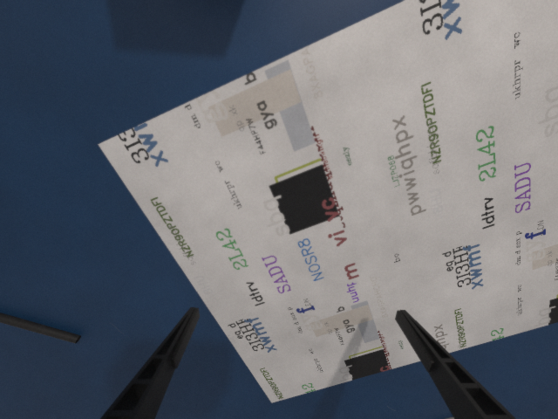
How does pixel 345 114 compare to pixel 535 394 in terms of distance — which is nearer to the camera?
pixel 345 114

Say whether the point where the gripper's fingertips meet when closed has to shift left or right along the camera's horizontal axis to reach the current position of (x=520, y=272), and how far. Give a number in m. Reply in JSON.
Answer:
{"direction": "right", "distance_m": 0.137}

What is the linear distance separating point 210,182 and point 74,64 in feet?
0.234

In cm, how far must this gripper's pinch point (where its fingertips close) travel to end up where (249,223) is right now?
5.4

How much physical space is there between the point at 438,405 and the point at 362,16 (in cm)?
27.1

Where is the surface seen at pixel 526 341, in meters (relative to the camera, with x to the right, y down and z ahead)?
(0.175, 0.093, 0.153)

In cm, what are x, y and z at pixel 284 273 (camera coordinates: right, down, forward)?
(0.3, 3.8, 12.8)

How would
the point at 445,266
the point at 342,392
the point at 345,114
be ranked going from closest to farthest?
the point at 345,114, the point at 445,266, the point at 342,392

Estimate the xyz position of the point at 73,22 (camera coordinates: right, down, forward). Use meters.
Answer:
(-0.081, -0.074, 0.085)

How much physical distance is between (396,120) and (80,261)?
0.182 m

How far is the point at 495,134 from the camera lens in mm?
103

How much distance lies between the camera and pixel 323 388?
0.165 metres

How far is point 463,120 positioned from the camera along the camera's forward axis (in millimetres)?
100

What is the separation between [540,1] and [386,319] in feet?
0.550

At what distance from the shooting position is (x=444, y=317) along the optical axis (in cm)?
14.3

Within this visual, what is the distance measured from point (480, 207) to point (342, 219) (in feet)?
0.245

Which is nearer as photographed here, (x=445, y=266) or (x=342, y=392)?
(x=445, y=266)

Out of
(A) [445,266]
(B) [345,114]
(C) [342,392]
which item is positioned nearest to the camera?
(B) [345,114]

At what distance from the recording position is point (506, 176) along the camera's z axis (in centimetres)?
11.0

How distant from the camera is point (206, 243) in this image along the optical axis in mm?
120

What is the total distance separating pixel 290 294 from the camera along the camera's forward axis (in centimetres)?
13.3

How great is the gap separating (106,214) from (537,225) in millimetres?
235

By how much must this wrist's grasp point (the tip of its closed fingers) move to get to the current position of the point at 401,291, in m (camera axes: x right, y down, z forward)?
(0.067, -0.003, 0.021)

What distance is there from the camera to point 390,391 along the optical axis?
0.168m

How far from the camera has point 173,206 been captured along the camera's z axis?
11.2cm

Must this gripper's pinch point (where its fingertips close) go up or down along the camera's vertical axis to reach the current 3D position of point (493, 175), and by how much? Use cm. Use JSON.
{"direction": "up", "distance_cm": 7.2}

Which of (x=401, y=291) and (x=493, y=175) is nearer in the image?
(x=493, y=175)
